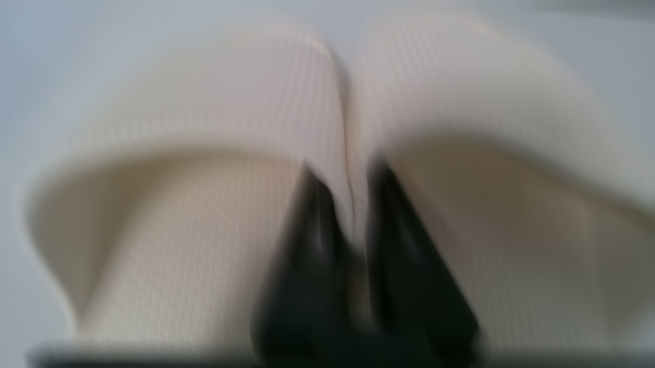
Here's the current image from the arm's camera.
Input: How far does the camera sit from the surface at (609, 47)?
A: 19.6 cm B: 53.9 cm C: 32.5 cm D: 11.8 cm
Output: A
